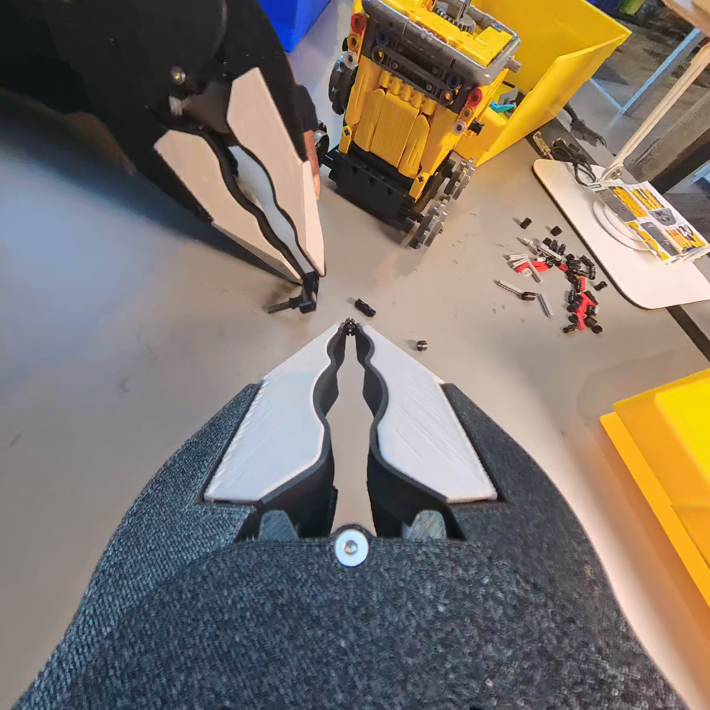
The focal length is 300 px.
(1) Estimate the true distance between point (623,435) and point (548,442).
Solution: Roughly 2.2 inches
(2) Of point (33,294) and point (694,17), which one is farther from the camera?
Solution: Point (694,17)
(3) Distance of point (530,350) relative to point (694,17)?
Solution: Roughly 12.5 inches
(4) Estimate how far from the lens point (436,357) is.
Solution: Roughly 8.2 inches
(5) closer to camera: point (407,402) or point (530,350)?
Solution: Point (407,402)
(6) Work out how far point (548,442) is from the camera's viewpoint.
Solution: Roughly 8.0 inches
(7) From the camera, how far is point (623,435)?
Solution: Roughly 8.2 inches
